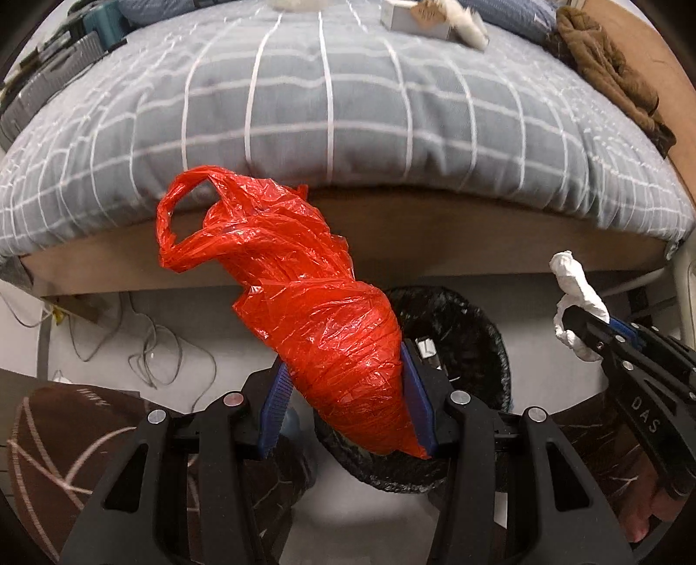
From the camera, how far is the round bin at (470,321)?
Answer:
around 0.359 metres
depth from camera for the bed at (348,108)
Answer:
around 0.132 metres
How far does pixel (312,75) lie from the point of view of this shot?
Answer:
around 0.129 metres
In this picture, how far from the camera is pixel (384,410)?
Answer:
around 0.099 metres
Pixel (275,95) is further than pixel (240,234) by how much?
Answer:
around 0.031 metres
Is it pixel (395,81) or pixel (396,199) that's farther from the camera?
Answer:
pixel (396,199)
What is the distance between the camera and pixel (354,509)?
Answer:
around 0.465 metres
